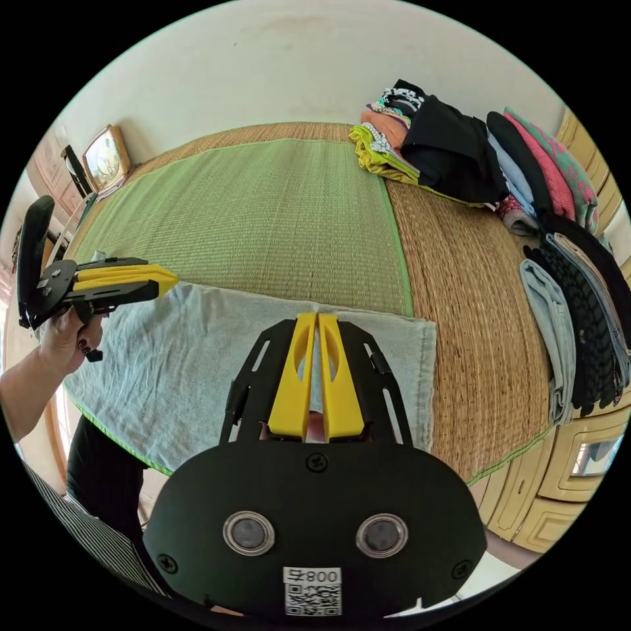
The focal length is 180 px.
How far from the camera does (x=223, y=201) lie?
0.29 m

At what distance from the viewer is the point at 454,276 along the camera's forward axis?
0.24 metres

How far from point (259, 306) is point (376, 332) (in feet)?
0.46

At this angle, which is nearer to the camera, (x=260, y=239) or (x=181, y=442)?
(x=181, y=442)

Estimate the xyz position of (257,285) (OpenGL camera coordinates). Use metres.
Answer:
(-0.079, 0.047, -0.233)

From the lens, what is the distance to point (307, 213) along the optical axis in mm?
277

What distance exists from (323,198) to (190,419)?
0.39 metres

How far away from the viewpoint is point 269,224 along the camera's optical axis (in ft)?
0.88

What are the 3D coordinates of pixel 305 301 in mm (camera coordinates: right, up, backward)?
(-14, 25, -224)

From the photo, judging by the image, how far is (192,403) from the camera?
17.6 centimetres

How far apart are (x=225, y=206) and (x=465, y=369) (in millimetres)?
478

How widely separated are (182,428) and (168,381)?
0.06 m

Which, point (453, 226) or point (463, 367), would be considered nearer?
point (463, 367)

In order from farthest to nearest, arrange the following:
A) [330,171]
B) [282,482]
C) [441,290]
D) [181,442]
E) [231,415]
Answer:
[330,171], [441,290], [181,442], [231,415], [282,482]

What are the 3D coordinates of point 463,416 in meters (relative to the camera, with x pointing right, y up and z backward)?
(0.188, -0.123, -0.175)

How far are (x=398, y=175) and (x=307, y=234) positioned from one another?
0.884 feet

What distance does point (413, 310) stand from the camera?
225 millimetres

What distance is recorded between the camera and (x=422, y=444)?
162 millimetres

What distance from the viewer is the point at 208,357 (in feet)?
0.64

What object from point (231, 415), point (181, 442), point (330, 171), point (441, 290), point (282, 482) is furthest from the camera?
point (330, 171)

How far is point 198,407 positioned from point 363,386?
0.20m

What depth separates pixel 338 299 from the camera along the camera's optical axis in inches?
8.99

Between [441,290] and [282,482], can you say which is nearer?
[282,482]
